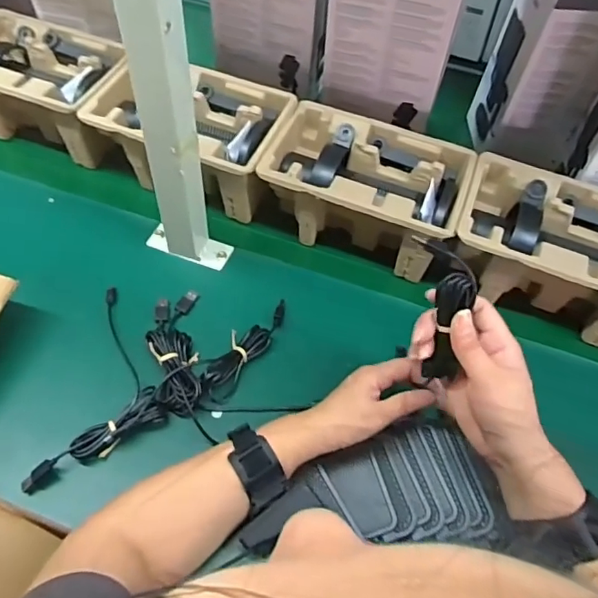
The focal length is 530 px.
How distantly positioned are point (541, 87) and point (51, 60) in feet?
2.08

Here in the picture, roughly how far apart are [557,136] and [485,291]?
275 millimetres

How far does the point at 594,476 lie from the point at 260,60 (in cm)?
75.2

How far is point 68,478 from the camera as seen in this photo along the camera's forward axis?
1.625 feet

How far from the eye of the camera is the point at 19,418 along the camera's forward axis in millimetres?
513

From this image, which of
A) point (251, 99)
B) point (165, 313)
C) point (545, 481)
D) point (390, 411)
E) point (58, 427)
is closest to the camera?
point (545, 481)

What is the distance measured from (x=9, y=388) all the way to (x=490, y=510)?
0.47 m

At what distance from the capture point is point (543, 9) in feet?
1.95

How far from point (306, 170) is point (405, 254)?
149 millimetres

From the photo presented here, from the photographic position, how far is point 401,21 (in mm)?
616

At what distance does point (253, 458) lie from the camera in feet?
1.43

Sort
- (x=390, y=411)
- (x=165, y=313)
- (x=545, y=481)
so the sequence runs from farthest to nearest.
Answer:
(x=165, y=313) → (x=390, y=411) → (x=545, y=481)

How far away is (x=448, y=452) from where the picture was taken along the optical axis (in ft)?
1.60

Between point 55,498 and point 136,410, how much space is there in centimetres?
11.0

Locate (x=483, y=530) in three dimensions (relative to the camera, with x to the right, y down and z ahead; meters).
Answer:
(0.159, 0.199, 0.453)

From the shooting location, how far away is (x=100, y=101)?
2.071 ft

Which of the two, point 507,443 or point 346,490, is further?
point 346,490

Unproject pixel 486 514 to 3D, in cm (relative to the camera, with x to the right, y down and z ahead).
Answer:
(16.3, 18.8, 45.8)

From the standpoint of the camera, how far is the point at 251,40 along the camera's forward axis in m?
0.73

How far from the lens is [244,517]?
0.44m

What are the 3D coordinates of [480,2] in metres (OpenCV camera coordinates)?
(0.280, -0.458, 0.812)

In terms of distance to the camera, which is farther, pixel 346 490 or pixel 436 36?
pixel 436 36

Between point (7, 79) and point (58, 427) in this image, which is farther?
point (7, 79)
